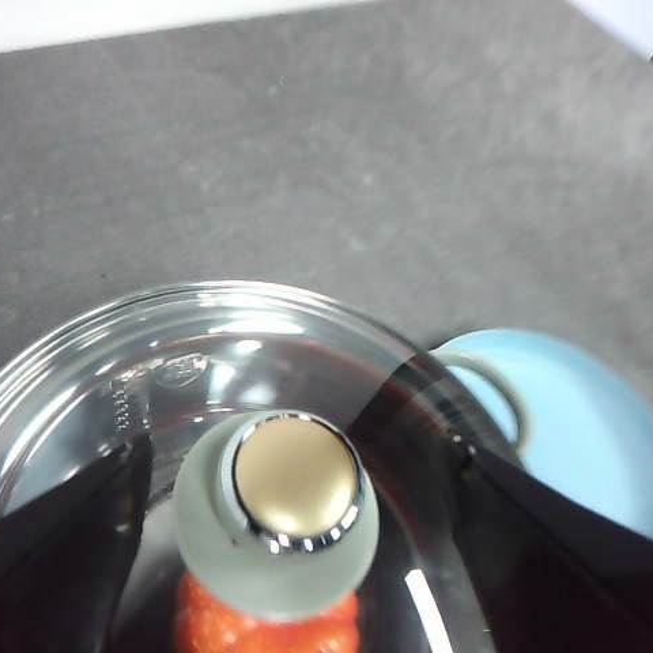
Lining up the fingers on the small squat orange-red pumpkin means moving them 3.1cm to the left and 10.8cm down.
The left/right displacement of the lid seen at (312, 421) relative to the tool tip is 0.5cm to the right.
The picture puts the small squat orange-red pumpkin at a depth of 22.5cm.
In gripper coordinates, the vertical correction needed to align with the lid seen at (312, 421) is 2.9cm down.
